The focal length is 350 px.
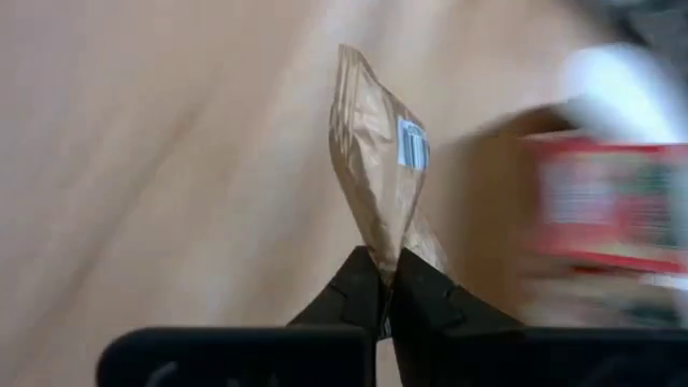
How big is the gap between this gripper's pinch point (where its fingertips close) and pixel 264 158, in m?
0.062

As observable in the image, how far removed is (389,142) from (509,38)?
0.210 meters

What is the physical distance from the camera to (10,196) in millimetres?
100

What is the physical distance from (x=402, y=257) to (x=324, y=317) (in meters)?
0.036

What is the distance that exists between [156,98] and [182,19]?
0.120 feet

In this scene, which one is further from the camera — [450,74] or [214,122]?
[450,74]

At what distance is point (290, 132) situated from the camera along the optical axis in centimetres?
14.7

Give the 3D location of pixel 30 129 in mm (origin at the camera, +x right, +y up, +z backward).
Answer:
(-97, 20, -106)

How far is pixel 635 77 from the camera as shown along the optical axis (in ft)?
1.108

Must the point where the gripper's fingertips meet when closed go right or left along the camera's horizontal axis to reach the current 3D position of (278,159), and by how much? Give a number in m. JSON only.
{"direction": "left", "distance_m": 0.038}

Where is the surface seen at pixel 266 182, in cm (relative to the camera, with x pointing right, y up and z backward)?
(-3.2, 0.5, -13.7)

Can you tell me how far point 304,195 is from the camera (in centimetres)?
14.3

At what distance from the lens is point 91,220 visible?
0.353ft

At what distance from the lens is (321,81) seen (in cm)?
16.1

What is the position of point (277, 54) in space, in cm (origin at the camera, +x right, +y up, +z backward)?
(-3.0, 6.2, -15.3)

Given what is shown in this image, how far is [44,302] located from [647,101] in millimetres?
469

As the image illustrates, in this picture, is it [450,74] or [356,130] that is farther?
[450,74]

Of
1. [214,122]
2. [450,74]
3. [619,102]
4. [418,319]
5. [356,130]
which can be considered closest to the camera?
[418,319]

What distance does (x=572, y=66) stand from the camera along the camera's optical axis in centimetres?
28.6

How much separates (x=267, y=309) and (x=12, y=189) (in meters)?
0.085

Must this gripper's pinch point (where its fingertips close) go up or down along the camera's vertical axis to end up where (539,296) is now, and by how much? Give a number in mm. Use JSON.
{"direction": "down", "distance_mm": 31}

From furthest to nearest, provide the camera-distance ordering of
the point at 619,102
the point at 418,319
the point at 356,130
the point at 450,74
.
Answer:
the point at 619,102, the point at 450,74, the point at 356,130, the point at 418,319

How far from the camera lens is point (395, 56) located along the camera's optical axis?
188 mm

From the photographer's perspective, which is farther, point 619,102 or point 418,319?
point 619,102

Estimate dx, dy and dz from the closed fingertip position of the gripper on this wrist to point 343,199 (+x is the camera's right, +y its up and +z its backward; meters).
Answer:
(-0.012, 0.016, -0.042)

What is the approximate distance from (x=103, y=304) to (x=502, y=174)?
201 millimetres

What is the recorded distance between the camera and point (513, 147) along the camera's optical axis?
8.61 inches
